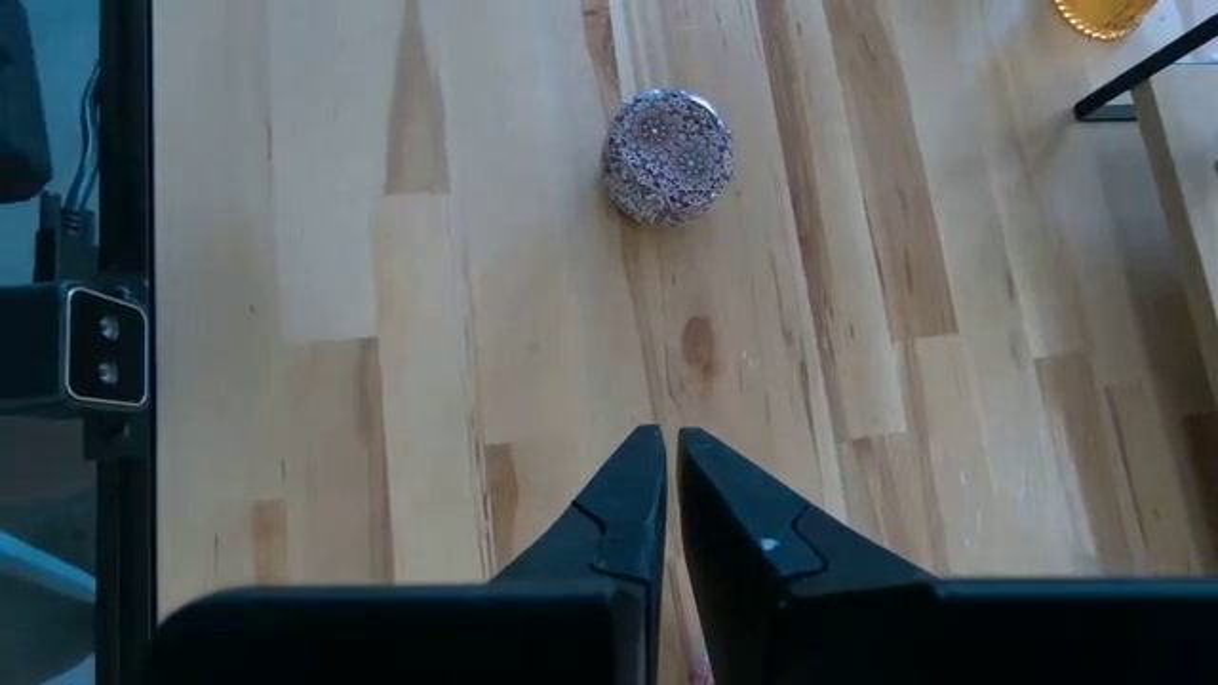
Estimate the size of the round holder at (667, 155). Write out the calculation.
Physical size ≈ 6.4 cm
Edge pixels: (667, 90), (667, 223)
Size in pixels = 223 - 90 = 133 px
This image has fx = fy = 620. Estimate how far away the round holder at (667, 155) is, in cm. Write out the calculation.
Depth = focal length · physical size / size in pixels = 620 · 6.4 / 133 = 29.8 cm
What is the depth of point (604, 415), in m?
0.305
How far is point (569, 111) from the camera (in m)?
0.328
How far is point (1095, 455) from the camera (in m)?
0.350
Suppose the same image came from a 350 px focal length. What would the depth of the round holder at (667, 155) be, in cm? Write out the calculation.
Depth = focal length · physical size / size in pixels = 350 · 6.4 / 133 = 16.8 cm
